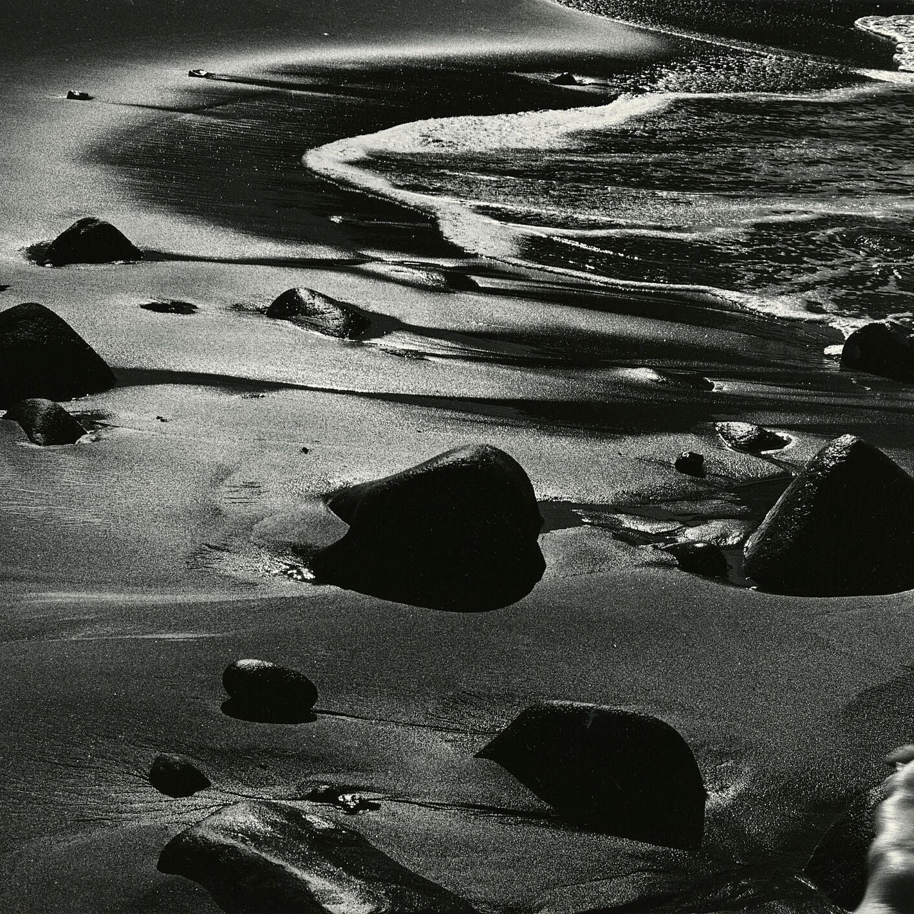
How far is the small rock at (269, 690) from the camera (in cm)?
204.7
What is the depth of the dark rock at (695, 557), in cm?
266.4
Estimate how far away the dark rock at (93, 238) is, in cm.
445.7
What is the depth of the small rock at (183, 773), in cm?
184.9
